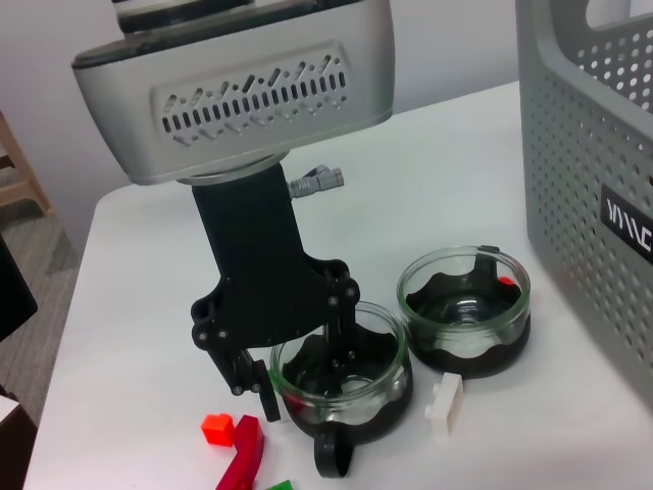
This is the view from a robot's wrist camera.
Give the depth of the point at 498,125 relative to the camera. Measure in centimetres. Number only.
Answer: 59.8
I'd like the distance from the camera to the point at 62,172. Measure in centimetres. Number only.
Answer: 66.3
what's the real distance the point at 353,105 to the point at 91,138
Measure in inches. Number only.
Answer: 19.6
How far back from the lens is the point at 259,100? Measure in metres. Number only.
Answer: 0.220
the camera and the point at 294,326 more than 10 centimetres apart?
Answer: Yes
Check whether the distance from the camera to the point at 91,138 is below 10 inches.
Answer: No
